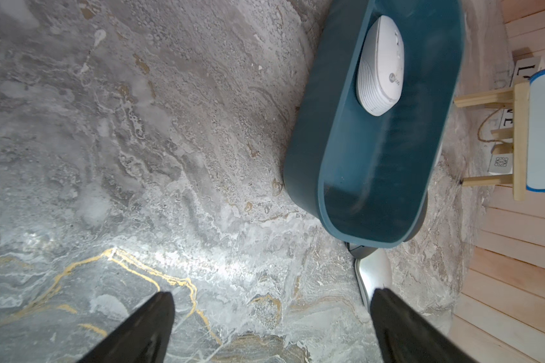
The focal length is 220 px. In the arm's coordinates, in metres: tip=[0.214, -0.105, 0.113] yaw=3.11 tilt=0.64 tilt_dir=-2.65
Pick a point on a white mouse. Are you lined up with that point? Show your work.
White mouse: pixel (381, 63)
Spot straight below the gripper: (207, 223)
Gap right in the picture ≈ 0.168 m
Gap up in the picture ≈ 0.132 m
Picture right, in the arm's axes = (cos(yaw), sin(yaw)) = (cos(3.11), sin(3.11)) = (-1.000, 0.032)
Picture up, in the arm's axes = (-sin(yaw), cos(yaw)) = (-0.032, -1.000)
Move = gap right × picture right + gap up × picture up = 0.168 × (-1.000, 0.032) + 0.132 × (-0.032, -1.000) = (-0.172, -0.127) m
Target = tip + move = (0.214, -0.105) + (-0.172, -0.127) = (0.042, -0.232) m
Distance to move = √((-0.172)² + (-0.127)²) = 0.214 m
Lined up (within 0.02 m)? 0.214 ≥ 0.02, so no
